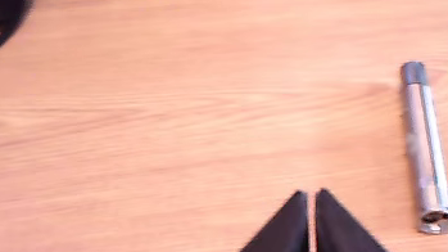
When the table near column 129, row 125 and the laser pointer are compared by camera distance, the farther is the table.
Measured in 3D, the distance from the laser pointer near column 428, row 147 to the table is 171 millimeters.
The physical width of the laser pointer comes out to 17 millimeters.
